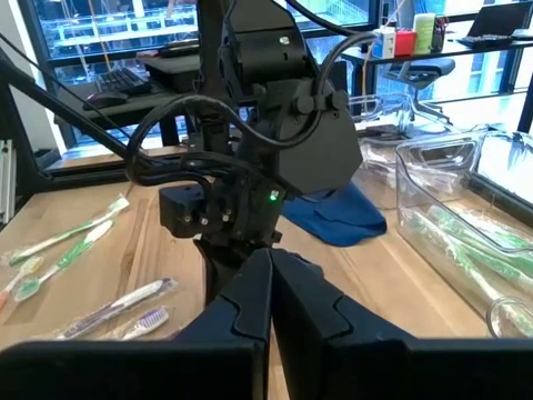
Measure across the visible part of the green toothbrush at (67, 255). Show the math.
Actual size ≈ 16.7 cm
Edge pixels: (14, 299), (110, 220)
Size in pixels = √((110 − 14)² + (299 − 220)²) = 124 px
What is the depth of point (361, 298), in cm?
36.3
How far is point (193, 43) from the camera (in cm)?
125.7
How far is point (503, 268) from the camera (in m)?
0.365
